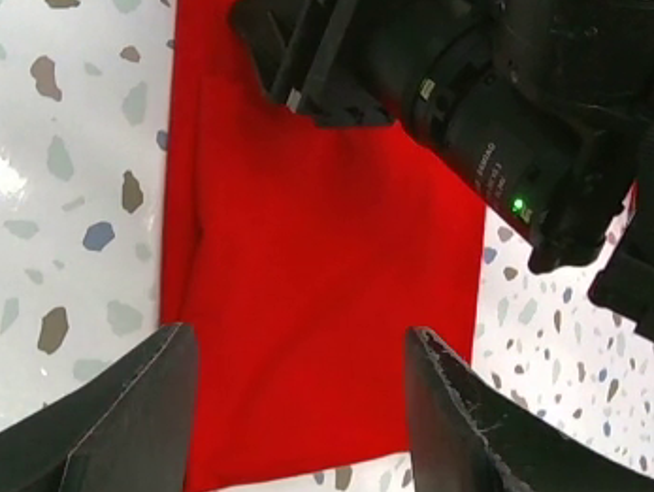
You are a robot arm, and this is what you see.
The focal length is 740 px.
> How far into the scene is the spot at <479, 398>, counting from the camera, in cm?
Looks like 11 cm.
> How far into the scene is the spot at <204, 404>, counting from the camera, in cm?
Looks like 36 cm.
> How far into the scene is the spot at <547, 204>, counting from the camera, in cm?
Looks like 24 cm.
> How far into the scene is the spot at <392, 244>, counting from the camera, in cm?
Looks like 45 cm.
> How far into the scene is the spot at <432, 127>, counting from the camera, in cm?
Looks like 27 cm.
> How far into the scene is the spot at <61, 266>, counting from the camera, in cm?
Looks like 32 cm.
